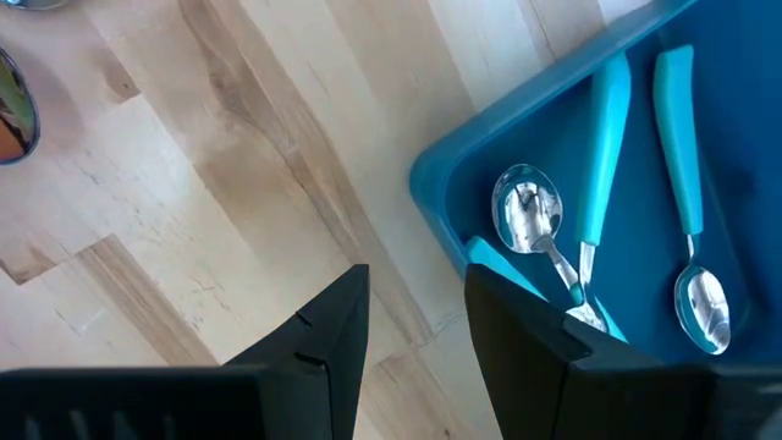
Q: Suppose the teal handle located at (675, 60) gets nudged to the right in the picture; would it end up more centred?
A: no
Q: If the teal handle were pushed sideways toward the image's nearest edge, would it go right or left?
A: right
